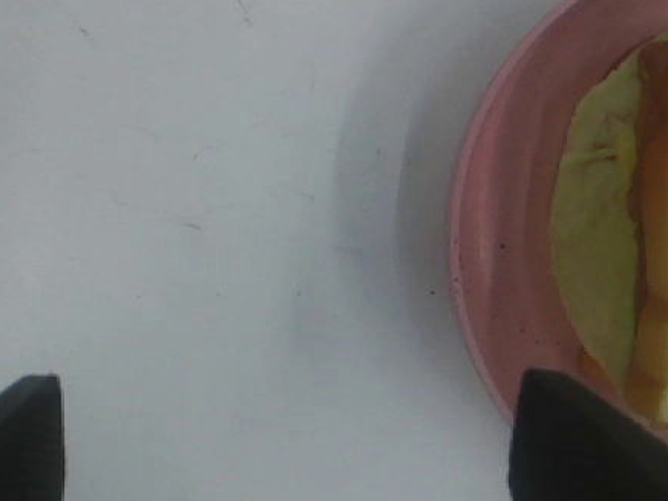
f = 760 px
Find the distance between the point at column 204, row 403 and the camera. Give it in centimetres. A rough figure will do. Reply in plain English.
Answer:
Seen from the camera, the point at column 204, row 403 lies at a depth of 28 centimetres.
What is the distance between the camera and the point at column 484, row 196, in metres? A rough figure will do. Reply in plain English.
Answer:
The camera sees the point at column 484, row 196 at a depth of 0.29 metres.
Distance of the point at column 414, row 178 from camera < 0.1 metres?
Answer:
Nope.
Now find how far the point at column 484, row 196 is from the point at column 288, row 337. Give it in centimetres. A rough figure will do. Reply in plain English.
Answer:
The distance from the point at column 288, row 337 to the point at column 484, row 196 is 9 centimetres.
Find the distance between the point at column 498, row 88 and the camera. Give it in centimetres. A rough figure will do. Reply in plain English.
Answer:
The depth of the point at column 498, row 88 is 26 centimetres.
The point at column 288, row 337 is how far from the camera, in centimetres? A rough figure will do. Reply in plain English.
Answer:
The z-distance from the camera to the point at column 288, row 337 is 29 centimetres.
